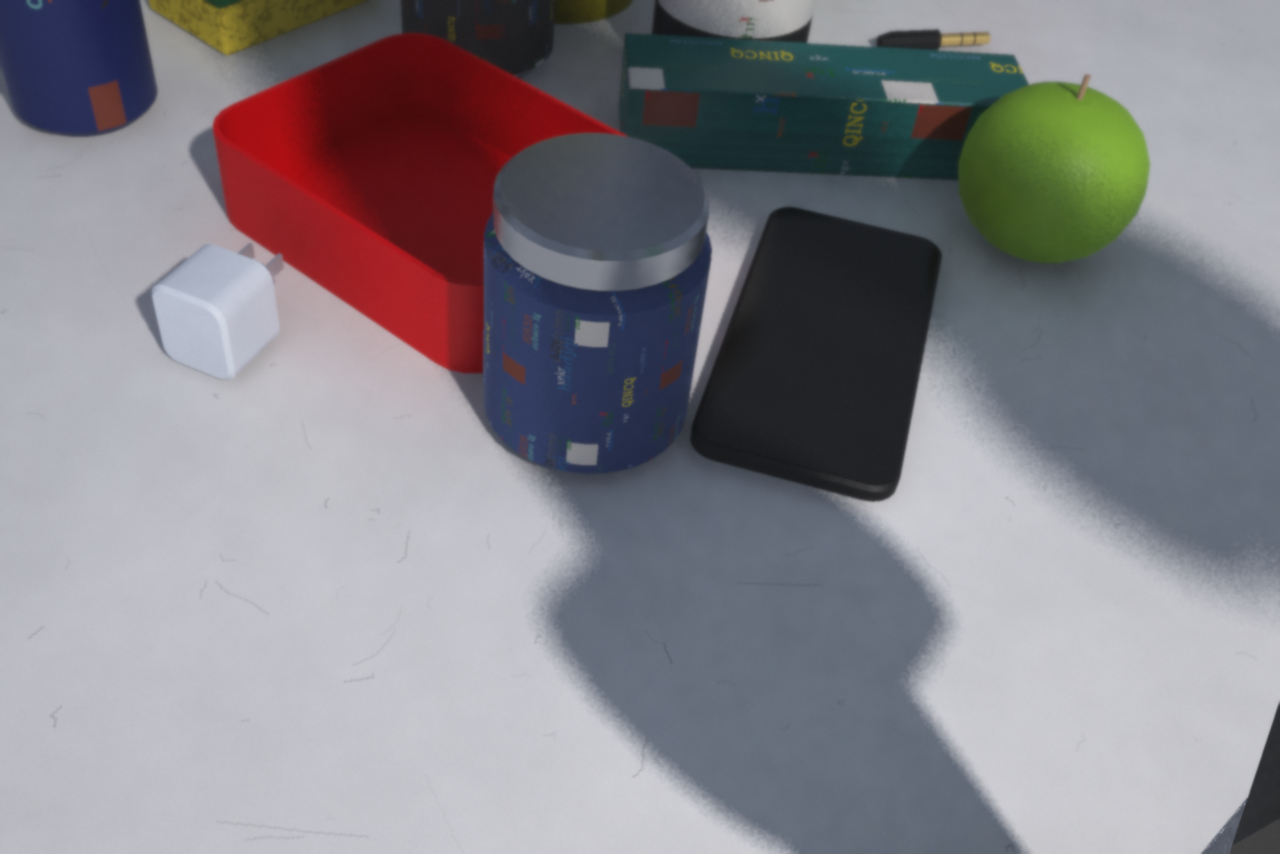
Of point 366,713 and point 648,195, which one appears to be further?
point 648,195

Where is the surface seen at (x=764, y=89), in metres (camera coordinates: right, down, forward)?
(0.054, -0.146, 0.559)

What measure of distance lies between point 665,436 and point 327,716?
0.15 meters

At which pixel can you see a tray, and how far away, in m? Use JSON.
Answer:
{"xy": [394, 173], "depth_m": 0.554}

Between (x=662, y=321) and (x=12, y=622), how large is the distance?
21.3cm

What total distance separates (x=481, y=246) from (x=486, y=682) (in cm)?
20.7

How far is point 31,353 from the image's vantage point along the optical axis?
1.513 ft

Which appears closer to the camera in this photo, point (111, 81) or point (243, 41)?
point (111, 81)

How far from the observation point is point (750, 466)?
448mm

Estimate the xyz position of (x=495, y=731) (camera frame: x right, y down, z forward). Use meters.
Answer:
(-0.041, 0.087, 0.369)

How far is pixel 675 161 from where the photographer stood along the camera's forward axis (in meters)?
0.41

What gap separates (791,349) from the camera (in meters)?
0.49

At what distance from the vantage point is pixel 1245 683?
40.5 centimetres

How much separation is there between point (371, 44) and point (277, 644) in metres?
0.29

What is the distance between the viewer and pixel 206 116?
22.74 inches

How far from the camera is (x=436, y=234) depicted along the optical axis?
1.727 ft

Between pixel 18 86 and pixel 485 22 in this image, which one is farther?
pixel 485 22

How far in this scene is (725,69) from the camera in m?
0.57

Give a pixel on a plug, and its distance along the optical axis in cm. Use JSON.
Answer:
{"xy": [929, 39], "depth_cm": 67.2}
